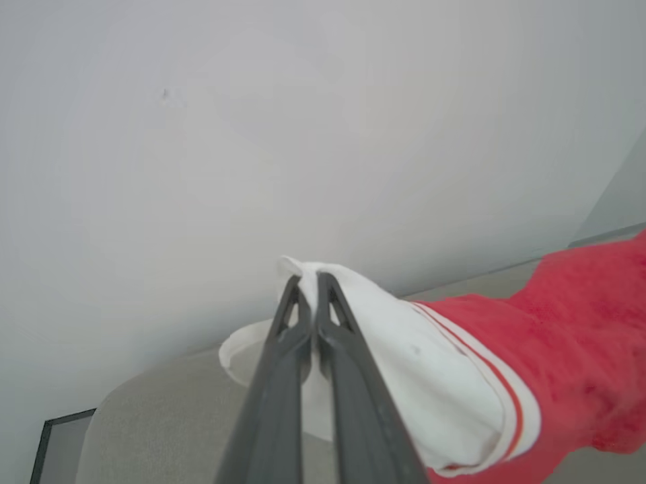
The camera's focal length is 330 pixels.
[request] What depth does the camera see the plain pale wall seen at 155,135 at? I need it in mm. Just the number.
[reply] 338
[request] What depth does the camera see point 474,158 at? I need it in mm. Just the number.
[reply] 461
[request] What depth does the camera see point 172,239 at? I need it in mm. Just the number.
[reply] 451
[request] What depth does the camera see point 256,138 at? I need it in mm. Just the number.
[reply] 365
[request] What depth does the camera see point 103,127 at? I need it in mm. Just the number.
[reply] 319
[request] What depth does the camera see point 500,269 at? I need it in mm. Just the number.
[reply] 672
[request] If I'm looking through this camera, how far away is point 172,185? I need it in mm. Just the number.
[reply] 386
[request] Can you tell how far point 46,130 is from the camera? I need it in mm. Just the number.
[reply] 309
